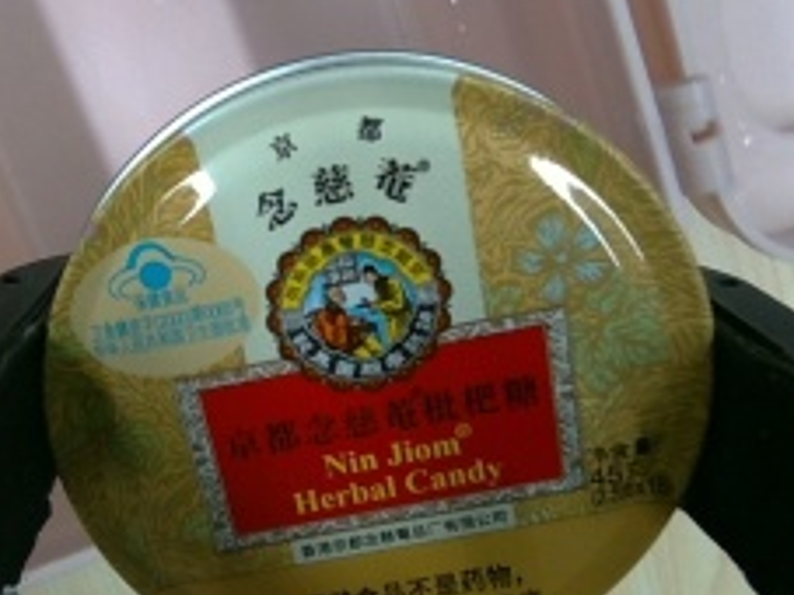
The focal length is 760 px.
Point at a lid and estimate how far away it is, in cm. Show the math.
Pixel: (379, 330)
Edge pixels: (47, 360), (708, 360)
Span in the image = 708 - 47 = 661 px
Physical span ≈ 6.2 cm
Distance = focal length * physical span / span in the image = 760 * 6.2 / 661 = 7.1 cm
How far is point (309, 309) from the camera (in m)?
0.07
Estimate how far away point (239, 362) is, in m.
0.07
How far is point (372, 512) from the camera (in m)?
0.07
